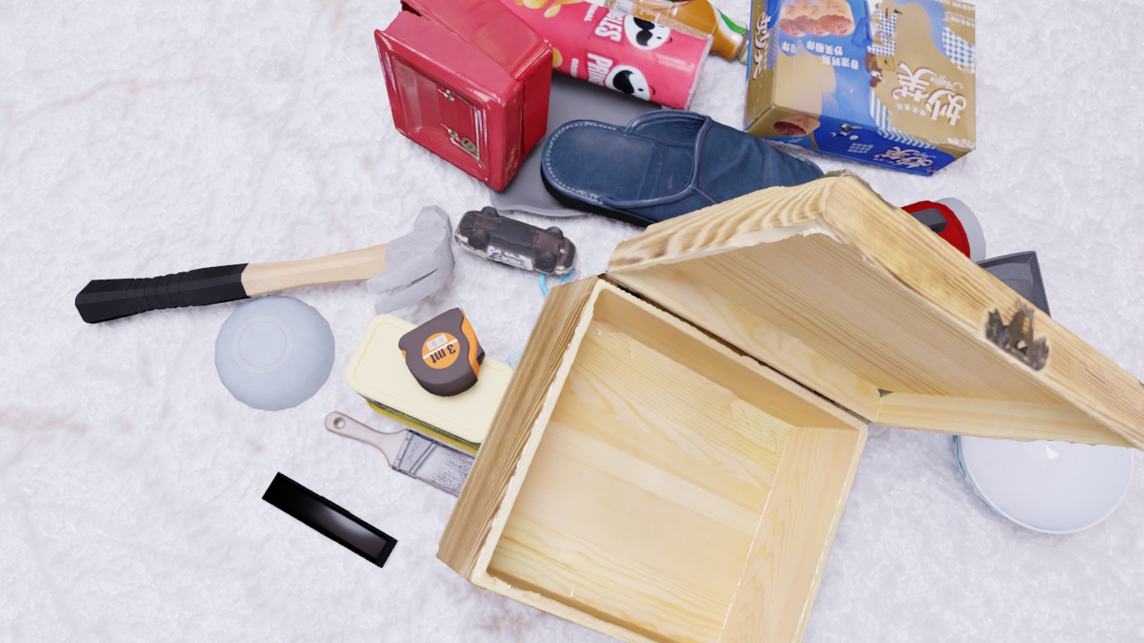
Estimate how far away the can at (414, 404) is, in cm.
69.0
